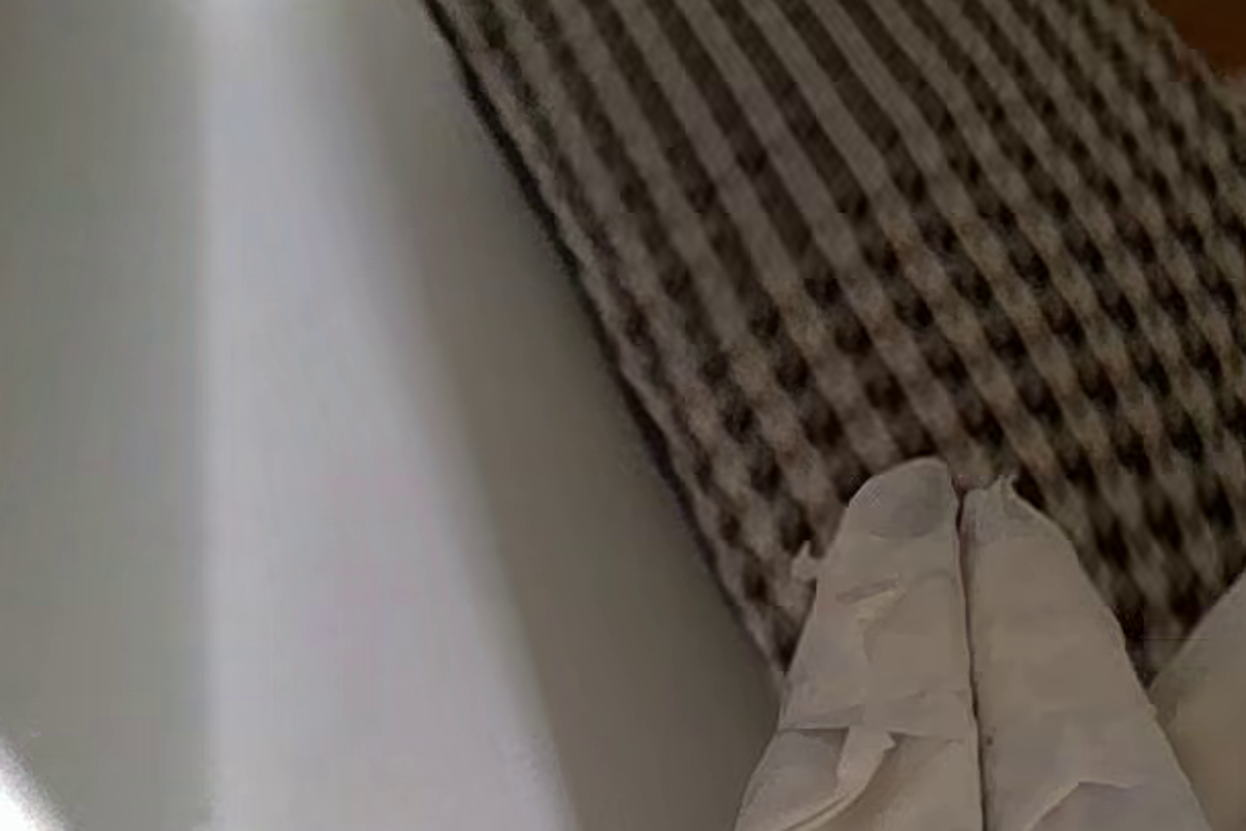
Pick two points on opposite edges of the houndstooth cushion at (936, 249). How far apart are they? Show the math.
True size ≈ 26.2 cm
Opposite edges: (631, 405), (1231, 99)
Size in pixels = √((1231 - 631)² + (405 - 99)²) = 674 px
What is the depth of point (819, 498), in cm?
41.9
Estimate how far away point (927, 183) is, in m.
0.476
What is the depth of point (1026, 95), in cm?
51.4
